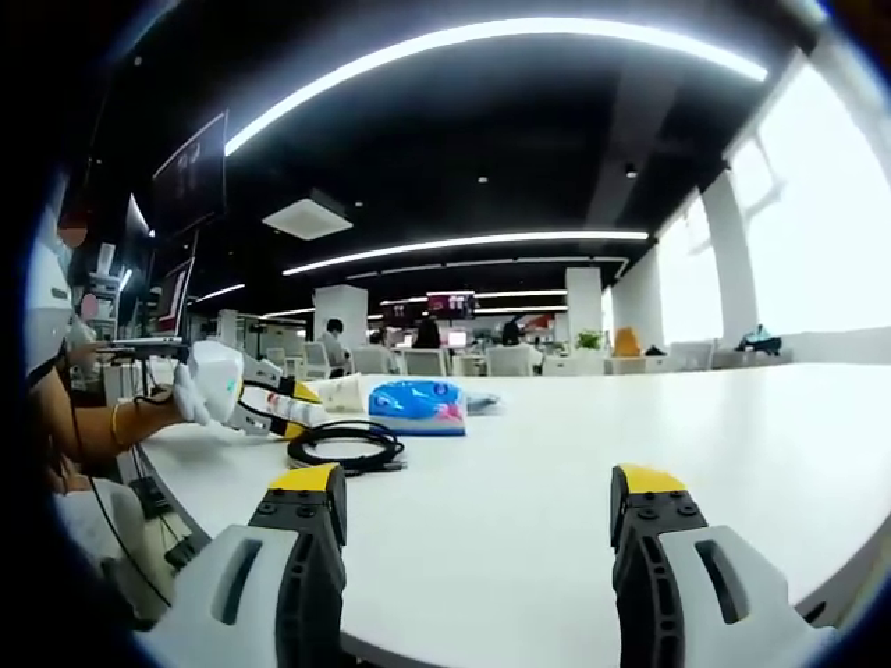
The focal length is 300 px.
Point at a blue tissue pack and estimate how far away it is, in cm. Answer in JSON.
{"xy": [409, 407], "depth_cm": 39.7}
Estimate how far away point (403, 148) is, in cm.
243.2
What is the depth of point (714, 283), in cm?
210.8
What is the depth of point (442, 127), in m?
2.179
